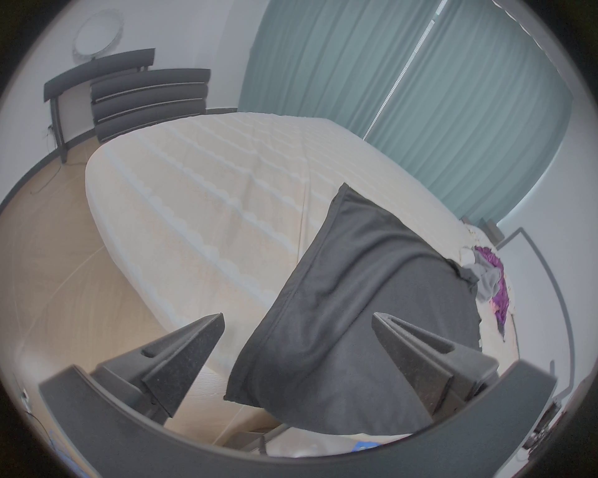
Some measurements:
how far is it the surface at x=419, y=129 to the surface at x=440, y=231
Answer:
My estimate is 117.1 cm.
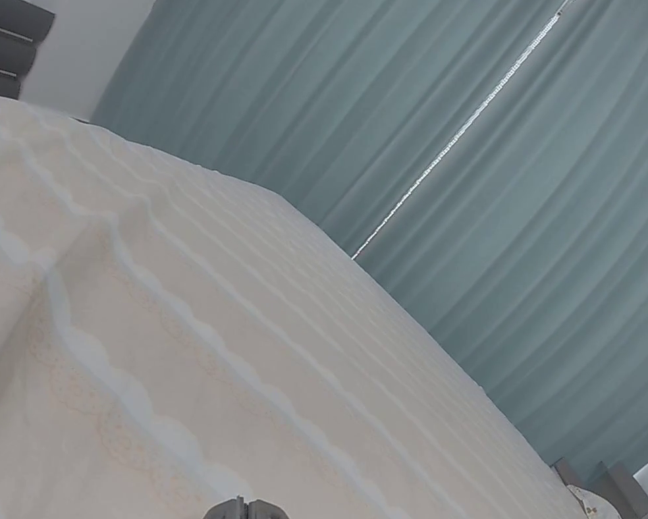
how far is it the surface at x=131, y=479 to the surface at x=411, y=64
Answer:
My estimate is 161.0 cm.
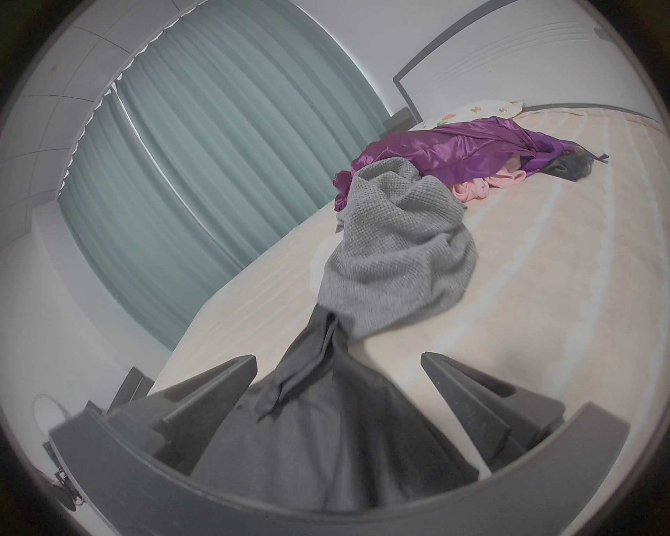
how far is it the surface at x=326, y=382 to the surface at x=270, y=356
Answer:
My estimate is 12.4 cm.
